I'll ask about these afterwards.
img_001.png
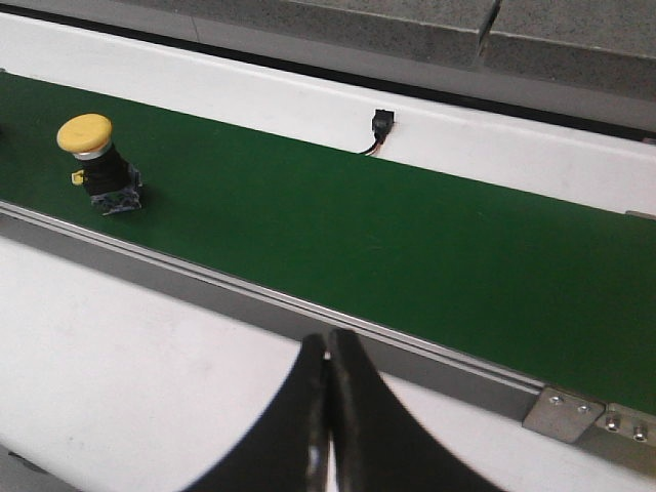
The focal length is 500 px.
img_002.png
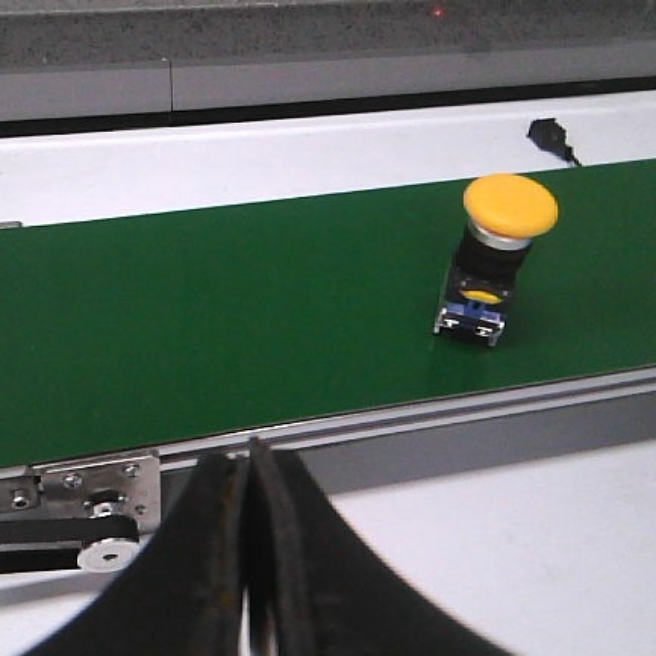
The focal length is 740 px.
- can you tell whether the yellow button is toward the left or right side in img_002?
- Right.
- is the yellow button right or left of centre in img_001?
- Left.
